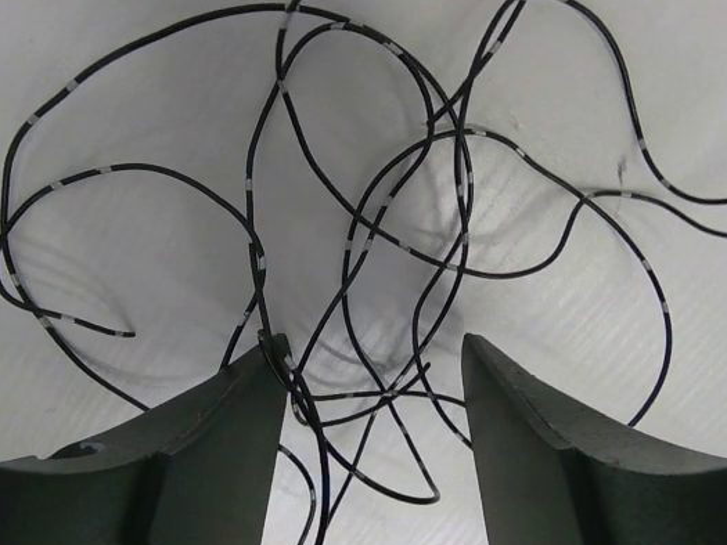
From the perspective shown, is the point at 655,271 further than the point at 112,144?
Yes

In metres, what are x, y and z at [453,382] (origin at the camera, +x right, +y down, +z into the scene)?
(0.027, 0.034, 0.164)

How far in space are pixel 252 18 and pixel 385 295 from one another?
0.077m

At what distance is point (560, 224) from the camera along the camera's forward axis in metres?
0.147

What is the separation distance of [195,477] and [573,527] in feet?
0.167

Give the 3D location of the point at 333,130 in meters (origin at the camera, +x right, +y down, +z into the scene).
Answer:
(-0.008, -0.035, 0.133)

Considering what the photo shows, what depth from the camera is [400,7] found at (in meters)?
0.124

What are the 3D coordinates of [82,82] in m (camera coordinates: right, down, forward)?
(-0.065, -0.044, 0.124)

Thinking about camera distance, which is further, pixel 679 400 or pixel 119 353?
pixel 679 400

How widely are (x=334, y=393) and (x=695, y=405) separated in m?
0.125

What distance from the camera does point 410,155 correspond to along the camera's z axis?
0.449 ft

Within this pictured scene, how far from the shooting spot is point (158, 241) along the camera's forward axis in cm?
13.9

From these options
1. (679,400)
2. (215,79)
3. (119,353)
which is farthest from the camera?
(679,400)

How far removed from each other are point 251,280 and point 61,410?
70 millimetres

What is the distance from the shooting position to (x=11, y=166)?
0.423ft

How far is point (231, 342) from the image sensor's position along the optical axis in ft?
0.497

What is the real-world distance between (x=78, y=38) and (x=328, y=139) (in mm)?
60

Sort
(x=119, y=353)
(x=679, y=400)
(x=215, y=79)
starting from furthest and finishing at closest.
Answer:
(x=679, y=400) > (x=119, y=353) > (x=215, y=79)

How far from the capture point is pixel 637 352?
6.56 inches

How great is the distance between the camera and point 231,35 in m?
0.123

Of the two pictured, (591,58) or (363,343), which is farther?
(363,343)

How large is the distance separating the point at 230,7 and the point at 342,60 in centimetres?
2.7

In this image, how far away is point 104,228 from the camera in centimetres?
13.7
